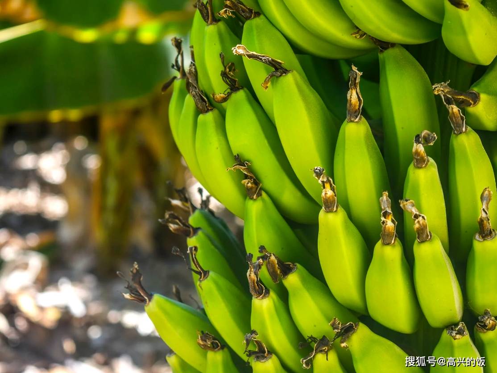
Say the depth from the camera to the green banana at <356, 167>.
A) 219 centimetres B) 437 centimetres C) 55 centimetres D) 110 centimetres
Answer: C) 55 centimetres
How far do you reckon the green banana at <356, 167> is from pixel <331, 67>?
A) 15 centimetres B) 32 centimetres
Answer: A) 15 centimetres
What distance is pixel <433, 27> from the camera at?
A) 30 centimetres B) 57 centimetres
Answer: B) 57 centimetres
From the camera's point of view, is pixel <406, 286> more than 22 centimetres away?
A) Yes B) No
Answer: A) Yes
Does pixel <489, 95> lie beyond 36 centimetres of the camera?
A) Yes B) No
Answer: A) Yes
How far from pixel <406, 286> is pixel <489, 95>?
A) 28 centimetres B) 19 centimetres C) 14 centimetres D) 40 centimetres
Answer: C) 14 centimetres
